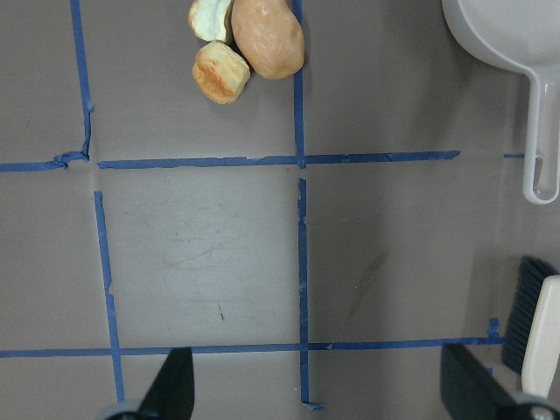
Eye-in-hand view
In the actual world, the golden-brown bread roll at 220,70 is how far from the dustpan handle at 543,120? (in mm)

About 322 mm.

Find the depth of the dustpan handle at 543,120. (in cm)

39.8 cm, roughly.

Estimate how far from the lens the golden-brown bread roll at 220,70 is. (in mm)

404 mm or so.

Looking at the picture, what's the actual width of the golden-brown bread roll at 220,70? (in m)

Roughly 0.057 m.

